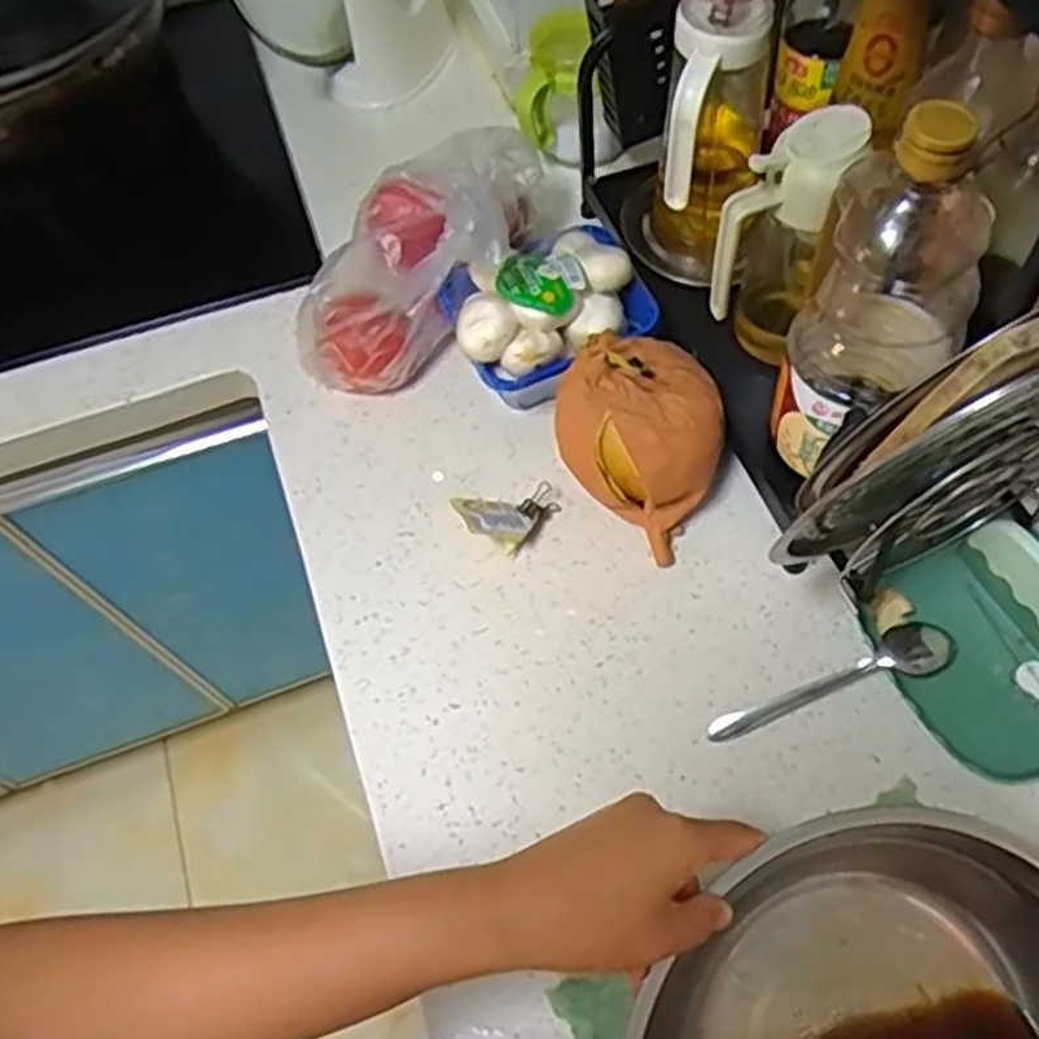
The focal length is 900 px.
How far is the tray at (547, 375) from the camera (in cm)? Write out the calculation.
Edges: (482, 382), (639, 281)
Real size across the line of sight: about 14.2 cm
Apparent size = sqrt((639 - 482)^2 + (382 - 281)^2) = 187 px
Depth = focal length * real size / apparent size = 900 * 14.2 / 187 = 68.3 cm
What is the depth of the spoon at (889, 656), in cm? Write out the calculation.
Edges: (709, 724), (954, 644)
Real size across the line of sight: about 16.5 cm
Apparent size = sqrt((954 - 709)^2 + (724 - 644)^2) = 258 px
Depth = focal length * real size / apparent size = 900 * 16.5 / 258 = 57.6 cm
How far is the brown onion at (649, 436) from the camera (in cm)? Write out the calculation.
Edges: (656, 338), (658, 566)
Real size across the line of sight: about 15.8 cm
Apparent size = sqrt((658 - 656)^2 + (566 - 338)^2) = 228 px
Depth = focal length * real size / apparent size = 900 * 15.8 / 228 = 62.4 cm
